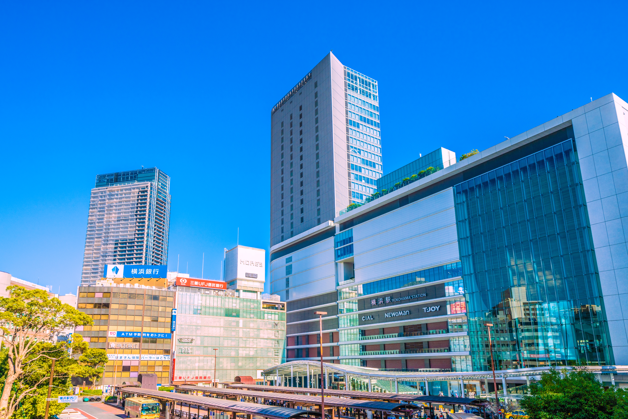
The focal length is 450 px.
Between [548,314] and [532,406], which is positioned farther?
[548,314]

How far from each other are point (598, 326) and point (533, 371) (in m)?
10.1

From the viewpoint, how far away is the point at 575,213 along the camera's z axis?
62.7 metres

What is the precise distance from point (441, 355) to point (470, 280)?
14.6m

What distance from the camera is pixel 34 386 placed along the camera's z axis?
4891cm

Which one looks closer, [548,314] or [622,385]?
[622,385]

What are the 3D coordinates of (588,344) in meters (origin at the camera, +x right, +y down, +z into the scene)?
(35.42, 17.39, 57.84)

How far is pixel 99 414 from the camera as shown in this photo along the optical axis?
63.8 meters

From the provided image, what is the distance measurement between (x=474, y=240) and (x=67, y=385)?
6294 cm

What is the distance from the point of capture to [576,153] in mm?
64125

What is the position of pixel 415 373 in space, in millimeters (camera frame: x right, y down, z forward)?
(16107, 25927, 70812)

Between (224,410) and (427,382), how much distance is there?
4197 centimetres

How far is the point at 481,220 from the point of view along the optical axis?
76062 mm

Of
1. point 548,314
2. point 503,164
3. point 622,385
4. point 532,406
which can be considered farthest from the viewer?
point 503,164

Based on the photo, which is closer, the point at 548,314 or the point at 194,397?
the point at 194,397

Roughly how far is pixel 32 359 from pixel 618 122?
7624 cm

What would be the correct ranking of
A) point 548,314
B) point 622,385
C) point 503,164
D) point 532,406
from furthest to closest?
point 503,164
point 548,314
point 622,385
point 532,406

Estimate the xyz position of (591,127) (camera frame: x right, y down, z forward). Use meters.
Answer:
(38.75, -11.48, 62.50)

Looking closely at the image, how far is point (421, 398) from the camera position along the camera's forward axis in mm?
45875

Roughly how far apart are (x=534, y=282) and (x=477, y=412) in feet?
76.9

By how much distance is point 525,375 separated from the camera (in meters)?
63.2

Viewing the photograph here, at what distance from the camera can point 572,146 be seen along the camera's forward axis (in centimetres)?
6462

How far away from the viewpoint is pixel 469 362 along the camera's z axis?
243 ft
